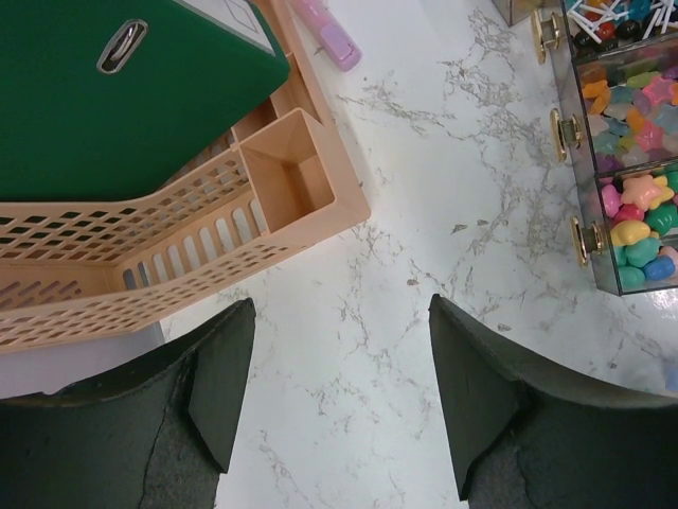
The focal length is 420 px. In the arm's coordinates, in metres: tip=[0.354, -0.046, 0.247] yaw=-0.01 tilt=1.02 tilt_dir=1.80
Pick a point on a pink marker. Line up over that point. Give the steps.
Pink marker: pixel (321, 23)
Going straight down, the gripper lands at: (441, 300)
Offset right in the image: about -0.102 m
Offset up in the image: about 0.267 m
Image right, in the arm's axes = (cos(yaw), sin(yaw)) = (cos(-0.01), sin(-0.01)) = (1.000, -0.010)
Image up, in the arm's axes = (-sin(yaw), cos(yaw)) = (0.010, 1.000)
Move = offset right * image right + offset up * image up = -0.102 * (1.000, -0.010) + 0.267 * (0.010, 1.000) = (-0.099, 0.268) m
New position = tip + move = (0.354, -0.046) + (-0.099, 0.268) = (0.255, 0.222) m
Distance to move = sqrt((-0.099)^2 + 0.268^2) = 0.286 m
Lined up already (within 0.02 m)? 0.286 >= 0.02, so no
